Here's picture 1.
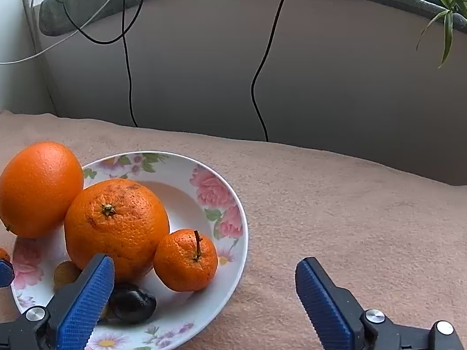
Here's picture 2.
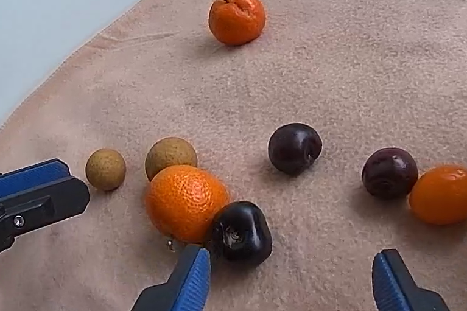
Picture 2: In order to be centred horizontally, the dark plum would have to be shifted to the left.
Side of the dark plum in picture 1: left.
